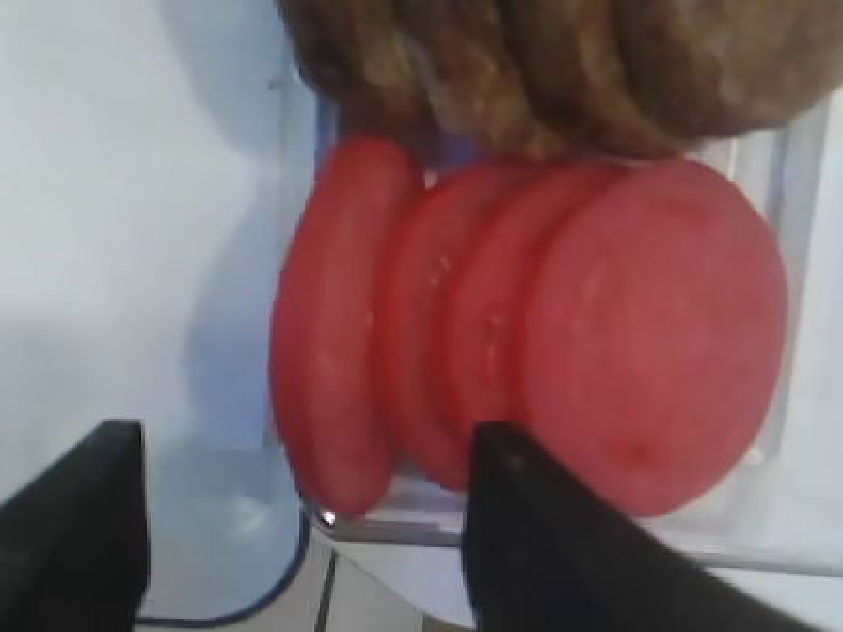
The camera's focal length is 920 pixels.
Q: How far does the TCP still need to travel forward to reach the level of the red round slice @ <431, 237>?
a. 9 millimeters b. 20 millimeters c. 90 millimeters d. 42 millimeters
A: c. 90 millimeters
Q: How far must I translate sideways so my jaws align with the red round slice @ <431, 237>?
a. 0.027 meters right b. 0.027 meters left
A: a. 0.027 meters right
